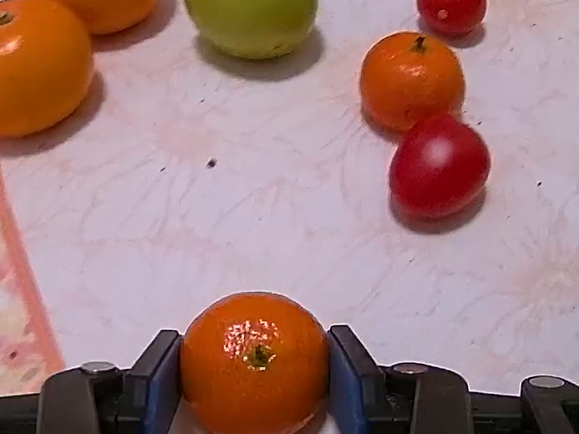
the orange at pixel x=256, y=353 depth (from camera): 13.4 cm
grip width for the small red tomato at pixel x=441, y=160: 2.9 cm
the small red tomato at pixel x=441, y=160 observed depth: 18.4 cm
